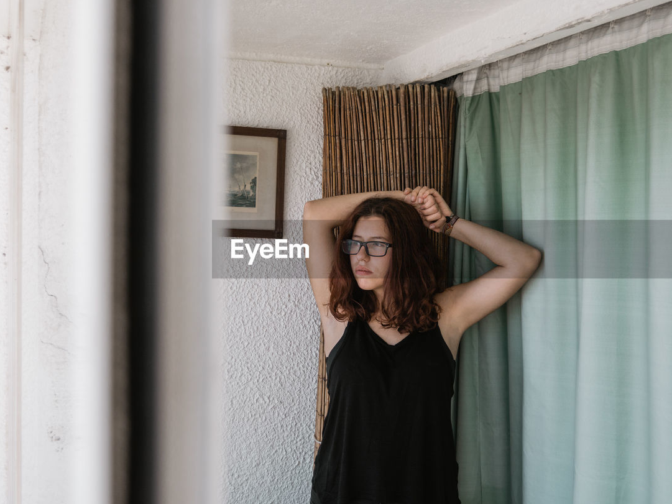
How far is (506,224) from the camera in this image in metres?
1.78

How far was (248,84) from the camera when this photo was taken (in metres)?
2.13

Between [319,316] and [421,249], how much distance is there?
2.19 feet

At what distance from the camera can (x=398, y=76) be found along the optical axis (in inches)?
85.5

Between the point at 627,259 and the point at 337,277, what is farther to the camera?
the point at 337,277

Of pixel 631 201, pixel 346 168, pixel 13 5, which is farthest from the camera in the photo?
pixel 346 168

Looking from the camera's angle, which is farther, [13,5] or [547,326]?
[547,326]

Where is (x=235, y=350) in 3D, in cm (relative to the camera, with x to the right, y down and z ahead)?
(-39, 38, 213)

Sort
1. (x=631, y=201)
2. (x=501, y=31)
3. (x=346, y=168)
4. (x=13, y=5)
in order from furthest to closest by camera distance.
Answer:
1. (x=346, y=168)
2. (x=501, y=31)
3. (x=631, y=201)
4. (x=13, y=5)

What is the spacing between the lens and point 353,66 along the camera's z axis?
7.33ft

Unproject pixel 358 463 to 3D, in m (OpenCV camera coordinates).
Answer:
(0.07, 0.62, 1.61)

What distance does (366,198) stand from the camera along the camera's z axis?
1.81 metres

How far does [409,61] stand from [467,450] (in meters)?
1.43

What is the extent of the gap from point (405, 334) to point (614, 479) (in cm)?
66

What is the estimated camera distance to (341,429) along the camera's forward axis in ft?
5.36

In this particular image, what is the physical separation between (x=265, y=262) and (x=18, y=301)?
6.30 feet

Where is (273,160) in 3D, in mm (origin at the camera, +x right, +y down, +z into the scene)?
(-243, -360, 2141)

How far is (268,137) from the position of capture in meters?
2.13

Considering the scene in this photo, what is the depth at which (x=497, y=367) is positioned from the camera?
1.80 meters

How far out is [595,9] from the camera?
1353mm

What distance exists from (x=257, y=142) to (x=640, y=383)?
1494mm

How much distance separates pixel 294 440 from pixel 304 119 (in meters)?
1.29
